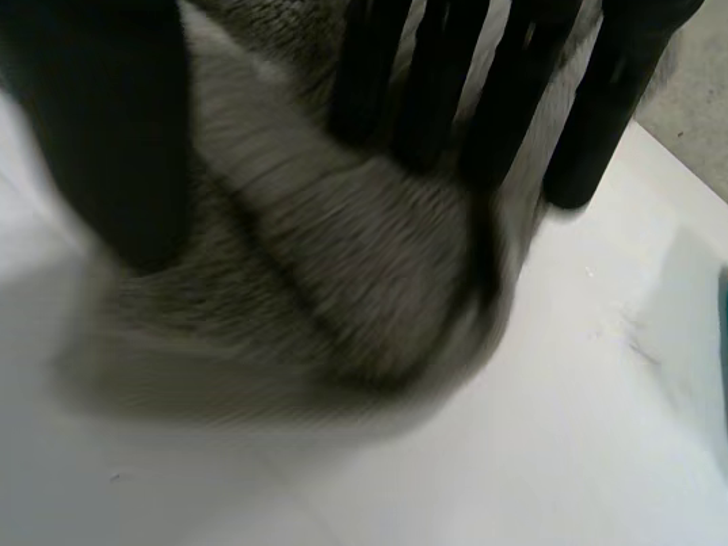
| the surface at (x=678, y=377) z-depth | 21.8cm. |
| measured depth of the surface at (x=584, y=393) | 17.9cm. |
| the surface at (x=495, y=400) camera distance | 15.6cm. |
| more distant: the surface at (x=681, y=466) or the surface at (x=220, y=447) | The surface at (x=681, y=466). |
